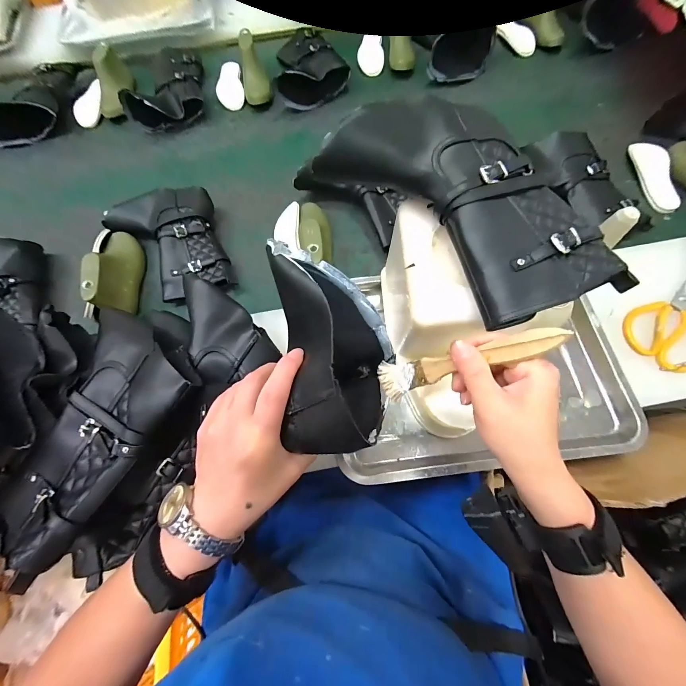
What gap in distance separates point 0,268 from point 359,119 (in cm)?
65.3

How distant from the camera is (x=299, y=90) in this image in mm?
715

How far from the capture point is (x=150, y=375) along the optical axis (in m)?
0.328

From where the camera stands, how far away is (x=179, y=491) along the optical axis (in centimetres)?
23.7

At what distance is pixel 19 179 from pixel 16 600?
2.964ft

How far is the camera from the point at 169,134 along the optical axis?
74.4 centimetres

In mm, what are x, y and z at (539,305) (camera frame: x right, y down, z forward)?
(159, -30, 254)

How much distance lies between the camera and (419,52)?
797mm

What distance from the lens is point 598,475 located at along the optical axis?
395mm

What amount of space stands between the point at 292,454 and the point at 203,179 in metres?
0.688

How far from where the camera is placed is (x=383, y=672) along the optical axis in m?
0.184

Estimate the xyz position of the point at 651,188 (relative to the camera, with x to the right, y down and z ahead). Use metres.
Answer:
(0.611, -0.307, 0.622)

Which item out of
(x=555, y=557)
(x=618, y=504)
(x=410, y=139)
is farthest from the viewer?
(x=618, y=504)

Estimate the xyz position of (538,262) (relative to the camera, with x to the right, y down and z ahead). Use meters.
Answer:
(0.163, -0.067, 0.261)

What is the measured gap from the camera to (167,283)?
54.3 centimetres

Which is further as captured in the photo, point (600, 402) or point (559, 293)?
point (600, 402)

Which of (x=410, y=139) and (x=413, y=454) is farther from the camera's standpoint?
(x=413, y=454)

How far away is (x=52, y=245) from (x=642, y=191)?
1271mm

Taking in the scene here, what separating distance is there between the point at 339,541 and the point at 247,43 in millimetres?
1000

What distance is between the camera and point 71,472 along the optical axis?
0.311m

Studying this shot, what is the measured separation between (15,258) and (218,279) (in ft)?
1.159

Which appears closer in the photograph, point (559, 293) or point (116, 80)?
point (559, 293)

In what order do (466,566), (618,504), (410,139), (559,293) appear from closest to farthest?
1. (559,293)
2. (410,139)
3. (618,504)
4. (466,566)
